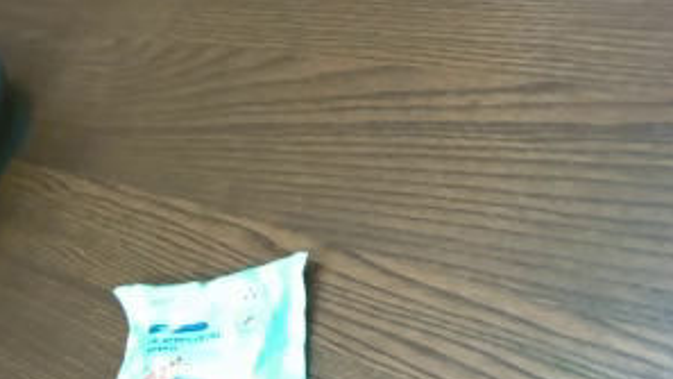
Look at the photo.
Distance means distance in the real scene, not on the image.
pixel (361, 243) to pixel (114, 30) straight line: 326 mm
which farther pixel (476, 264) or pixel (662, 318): pixel (476, 264)
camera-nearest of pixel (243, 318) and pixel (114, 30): pixel (243, 318)
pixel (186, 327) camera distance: 424 mm
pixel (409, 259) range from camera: 395 mm
